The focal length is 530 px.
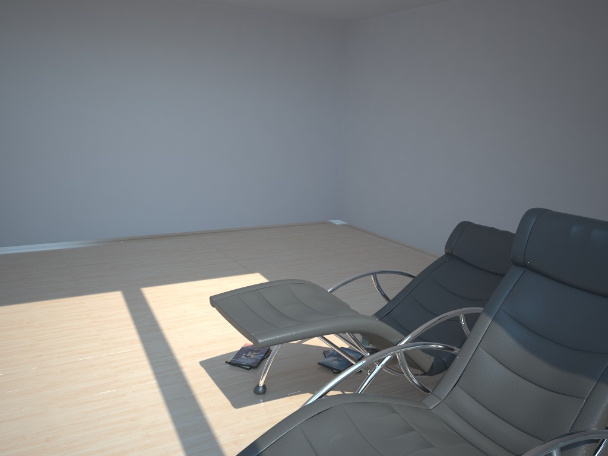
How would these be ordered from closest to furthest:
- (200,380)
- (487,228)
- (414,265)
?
(200,380)
(487,228)
(414,265)

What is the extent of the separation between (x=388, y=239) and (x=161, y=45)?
382 centimetres

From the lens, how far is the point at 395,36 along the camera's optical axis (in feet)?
22.1

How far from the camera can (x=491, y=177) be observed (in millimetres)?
5594

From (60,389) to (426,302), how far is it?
7.52 ft

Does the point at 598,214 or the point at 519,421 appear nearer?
the point at 519,421

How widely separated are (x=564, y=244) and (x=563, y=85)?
122 inches

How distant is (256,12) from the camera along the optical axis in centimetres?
690

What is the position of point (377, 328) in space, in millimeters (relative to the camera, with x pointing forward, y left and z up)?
(2549, -355, -484)

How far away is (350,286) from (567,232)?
301 cm

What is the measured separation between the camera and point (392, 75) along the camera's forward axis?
6849 millimetres

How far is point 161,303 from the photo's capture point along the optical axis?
14.9 ft

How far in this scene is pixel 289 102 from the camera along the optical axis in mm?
7399

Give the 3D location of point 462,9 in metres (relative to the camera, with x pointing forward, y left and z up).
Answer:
(5.76, -1.73, 2.39)

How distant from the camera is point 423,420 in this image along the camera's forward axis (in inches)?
86.1

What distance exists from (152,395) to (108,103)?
13.9 ft

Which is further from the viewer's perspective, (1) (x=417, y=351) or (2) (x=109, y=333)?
(2) (x=109, y=333)

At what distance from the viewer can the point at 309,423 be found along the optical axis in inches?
77.6

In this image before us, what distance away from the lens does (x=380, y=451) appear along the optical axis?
1.84 metres

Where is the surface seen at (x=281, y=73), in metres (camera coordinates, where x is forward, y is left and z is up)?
(7.25, 0.31, 2.12)

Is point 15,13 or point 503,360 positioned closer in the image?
point 503,360

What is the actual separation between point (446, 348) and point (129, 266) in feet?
13.1

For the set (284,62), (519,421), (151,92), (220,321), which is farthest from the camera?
(284,62)
